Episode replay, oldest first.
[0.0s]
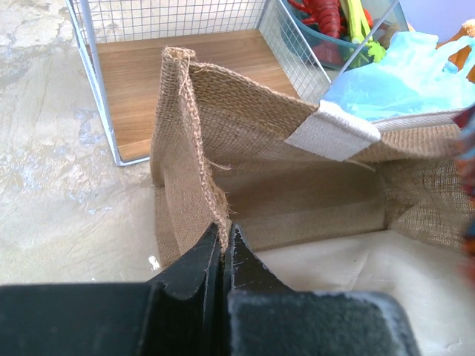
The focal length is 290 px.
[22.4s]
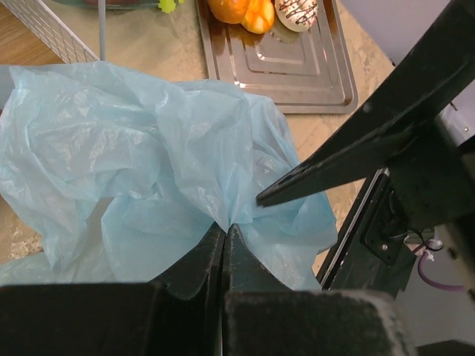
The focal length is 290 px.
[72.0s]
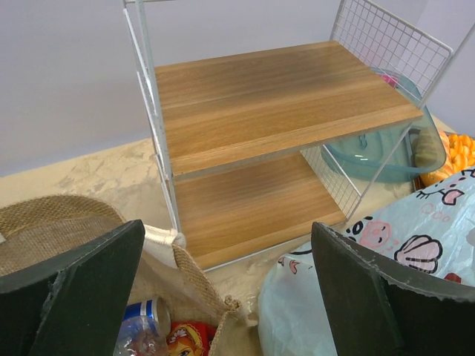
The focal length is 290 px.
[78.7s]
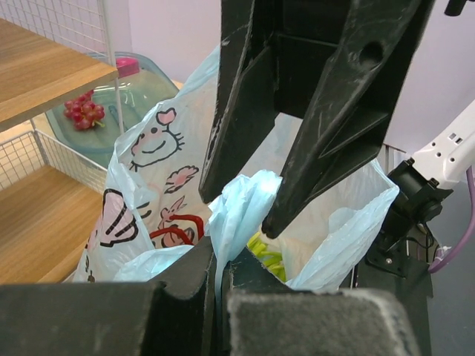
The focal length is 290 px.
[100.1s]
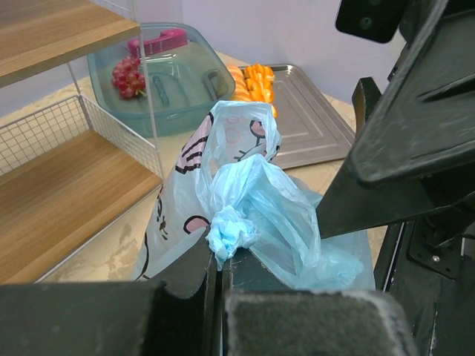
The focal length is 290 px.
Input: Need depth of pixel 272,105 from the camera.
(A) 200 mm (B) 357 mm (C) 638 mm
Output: C
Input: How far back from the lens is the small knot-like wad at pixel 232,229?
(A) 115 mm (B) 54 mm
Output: A
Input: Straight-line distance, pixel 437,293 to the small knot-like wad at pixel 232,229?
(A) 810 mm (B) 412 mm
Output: B
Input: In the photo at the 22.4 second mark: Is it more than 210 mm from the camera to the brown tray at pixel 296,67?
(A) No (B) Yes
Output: B
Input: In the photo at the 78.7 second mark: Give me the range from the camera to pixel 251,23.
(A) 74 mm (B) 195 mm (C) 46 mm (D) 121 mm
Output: D
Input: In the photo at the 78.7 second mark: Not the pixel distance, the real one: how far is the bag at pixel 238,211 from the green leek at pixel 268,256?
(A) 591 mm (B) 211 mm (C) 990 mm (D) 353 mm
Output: D
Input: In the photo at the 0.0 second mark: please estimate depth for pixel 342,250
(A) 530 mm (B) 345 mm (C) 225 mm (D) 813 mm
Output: B
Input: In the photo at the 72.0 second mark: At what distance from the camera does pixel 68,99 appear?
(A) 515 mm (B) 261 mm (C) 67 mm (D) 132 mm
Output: A
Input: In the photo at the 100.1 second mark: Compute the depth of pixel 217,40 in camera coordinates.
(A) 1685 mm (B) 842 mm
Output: B
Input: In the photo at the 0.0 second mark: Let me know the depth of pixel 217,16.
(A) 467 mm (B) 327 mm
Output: A
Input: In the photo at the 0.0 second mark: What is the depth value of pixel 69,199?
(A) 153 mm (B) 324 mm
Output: B
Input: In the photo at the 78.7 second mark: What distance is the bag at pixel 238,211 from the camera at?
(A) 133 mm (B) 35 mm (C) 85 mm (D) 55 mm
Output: C
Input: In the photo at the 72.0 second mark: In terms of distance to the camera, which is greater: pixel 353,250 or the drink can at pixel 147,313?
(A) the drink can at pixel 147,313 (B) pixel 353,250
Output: A
